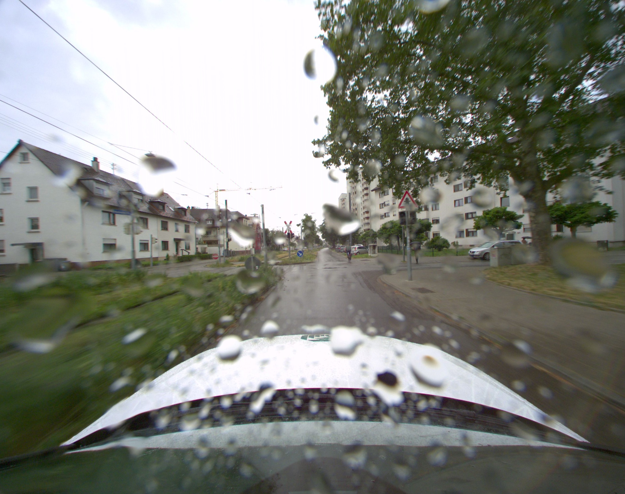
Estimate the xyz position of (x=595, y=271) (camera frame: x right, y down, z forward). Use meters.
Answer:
(9.47, 0.88, 7.95)

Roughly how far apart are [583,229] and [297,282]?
36.1 meters

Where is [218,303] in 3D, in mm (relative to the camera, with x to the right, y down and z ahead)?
(-1972, 1143, 4664)

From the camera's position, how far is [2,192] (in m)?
21.1

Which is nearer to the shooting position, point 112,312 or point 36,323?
point 36,323

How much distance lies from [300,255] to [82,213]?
20.1 meters

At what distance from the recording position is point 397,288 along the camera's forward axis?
26.5ft

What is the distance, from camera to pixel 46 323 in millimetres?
4858

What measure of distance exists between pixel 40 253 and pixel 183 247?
16.8 m

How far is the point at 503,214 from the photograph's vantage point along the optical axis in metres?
24.9

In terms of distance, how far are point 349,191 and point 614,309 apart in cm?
777

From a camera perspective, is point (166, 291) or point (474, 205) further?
point (474, 205)

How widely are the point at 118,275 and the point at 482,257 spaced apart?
2562cm

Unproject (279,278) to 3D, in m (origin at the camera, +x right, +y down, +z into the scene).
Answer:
(-1.78, 1.51, 10.99)

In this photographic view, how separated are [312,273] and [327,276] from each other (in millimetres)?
10214

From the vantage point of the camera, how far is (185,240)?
36627 mm

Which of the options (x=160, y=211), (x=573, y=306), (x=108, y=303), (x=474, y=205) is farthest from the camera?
(x=474, y=205)

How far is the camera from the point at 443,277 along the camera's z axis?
9.69m

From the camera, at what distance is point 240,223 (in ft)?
189

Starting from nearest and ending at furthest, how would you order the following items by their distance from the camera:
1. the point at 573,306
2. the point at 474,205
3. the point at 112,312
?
the point at 573,306 < the point at 112,312 < the point at 474,205

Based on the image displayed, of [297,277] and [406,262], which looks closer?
[406,262]

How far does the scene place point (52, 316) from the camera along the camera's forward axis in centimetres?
502

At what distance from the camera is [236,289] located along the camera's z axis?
18.9 ft
